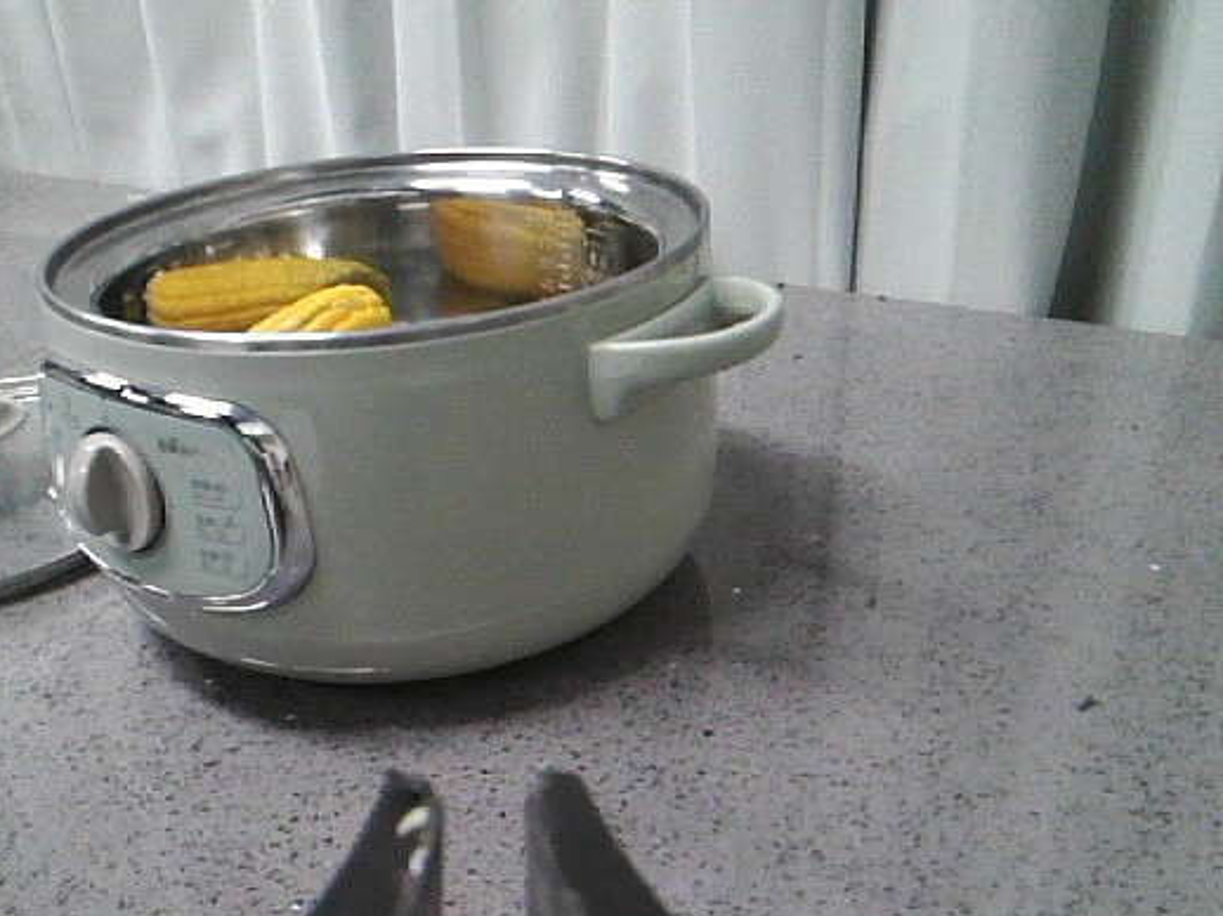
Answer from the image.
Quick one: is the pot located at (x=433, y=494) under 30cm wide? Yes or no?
Yes.
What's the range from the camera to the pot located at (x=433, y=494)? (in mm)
About 344mm.
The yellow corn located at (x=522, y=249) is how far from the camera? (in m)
About 0.47m.
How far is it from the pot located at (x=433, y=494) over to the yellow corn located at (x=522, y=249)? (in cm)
About 17cm.
